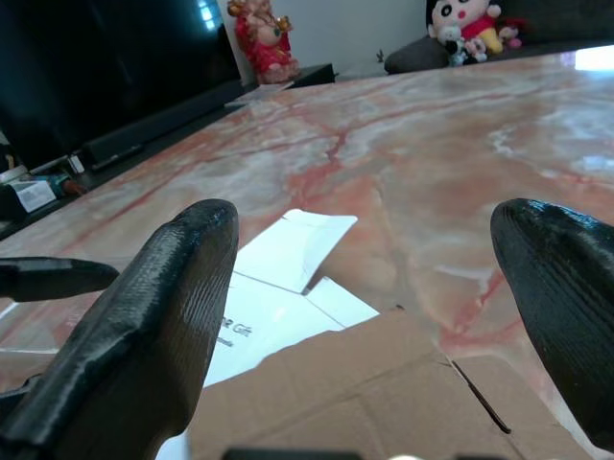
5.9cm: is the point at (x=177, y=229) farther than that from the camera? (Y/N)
Y
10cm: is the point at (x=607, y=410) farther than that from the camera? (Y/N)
N
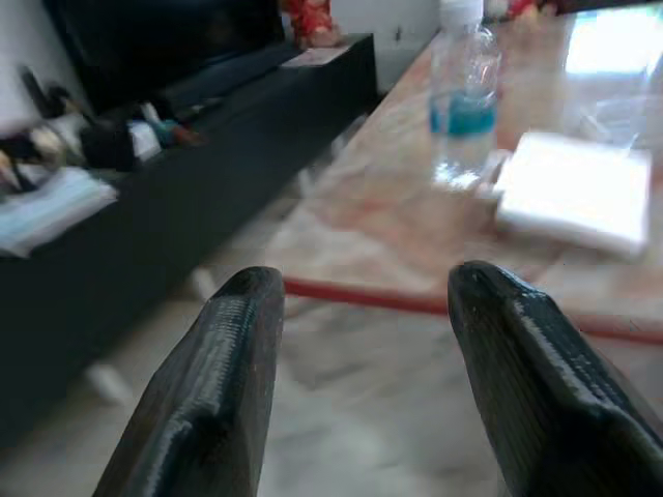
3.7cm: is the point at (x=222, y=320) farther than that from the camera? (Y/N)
Y
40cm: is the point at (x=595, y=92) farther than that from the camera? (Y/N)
Y
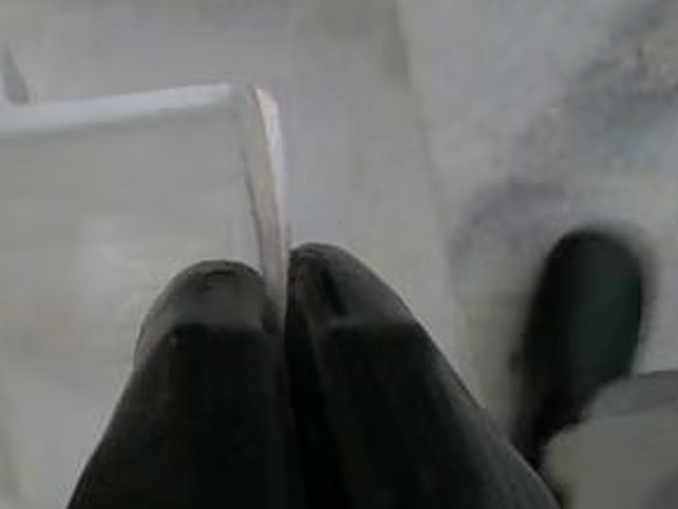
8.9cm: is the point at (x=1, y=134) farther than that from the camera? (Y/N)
Y
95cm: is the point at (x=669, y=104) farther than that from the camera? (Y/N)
N
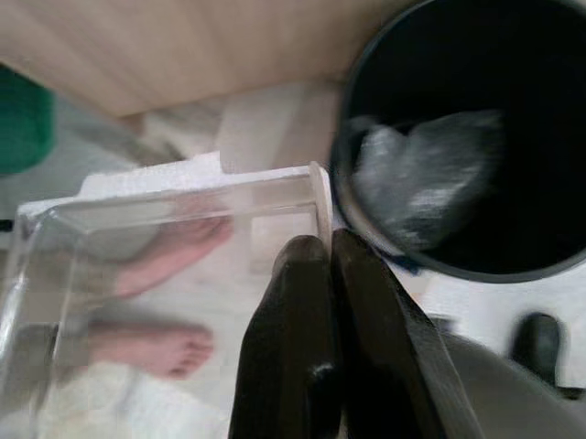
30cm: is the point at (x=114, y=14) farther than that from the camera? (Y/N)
Y
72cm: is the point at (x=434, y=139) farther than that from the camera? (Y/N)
N
